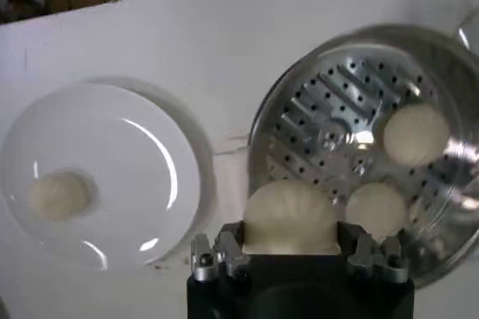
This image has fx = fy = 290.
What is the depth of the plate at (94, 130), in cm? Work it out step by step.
Actual span ≈ 32.5 cm
Edges: (28, 107), (170, 249)
Span in pixels = √((170 − 28)² + (249 − 107)²) = 201 px
Depth = focal length × actual span ÷ span in pixels = 290 × 32.5 ÷ 201 = 46.9 cm
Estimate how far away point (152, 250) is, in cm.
51.2
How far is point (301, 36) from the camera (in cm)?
46.8
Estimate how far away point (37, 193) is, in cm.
45.7
